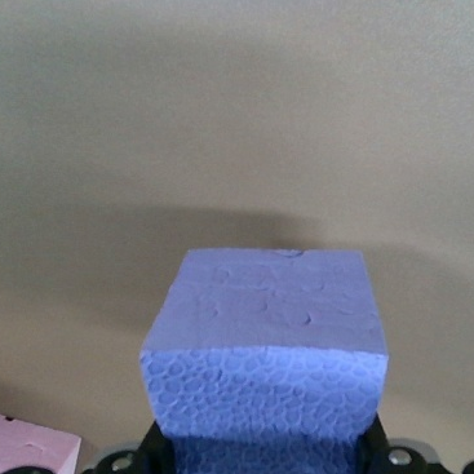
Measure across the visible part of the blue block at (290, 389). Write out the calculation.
True size ≈ 5.6 cm
Edge pixels: (147, 389), (381, 389)
Apparent size = 381 - 147 = 234 px
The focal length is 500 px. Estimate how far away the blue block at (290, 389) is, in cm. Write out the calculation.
Depth = focal length * true size / apparent size = 500 * 5.6 / 234 = 12.0 cm
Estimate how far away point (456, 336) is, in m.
0.234
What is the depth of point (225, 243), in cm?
22.3
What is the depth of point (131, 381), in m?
0.254
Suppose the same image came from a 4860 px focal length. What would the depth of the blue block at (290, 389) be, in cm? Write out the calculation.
Depth = focal length * true size / apparent size = 4860 * 5.6 / 234 = 116.3 cm
